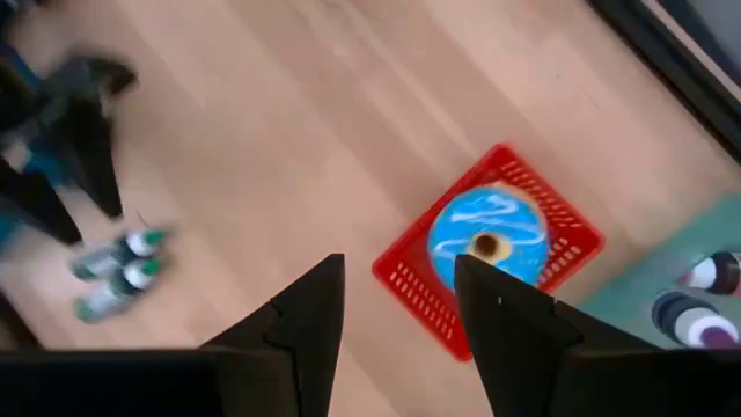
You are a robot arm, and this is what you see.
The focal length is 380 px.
How far sideways must you move the gripper to be aligned with the donut @ (486, 239) in centimeters? Digits only. Positive means right.
+7.4
how far forward along the tool axis is the donut @ (486, 239) relative to the finger tips
Give it in centimeters. Digits only.
14.9
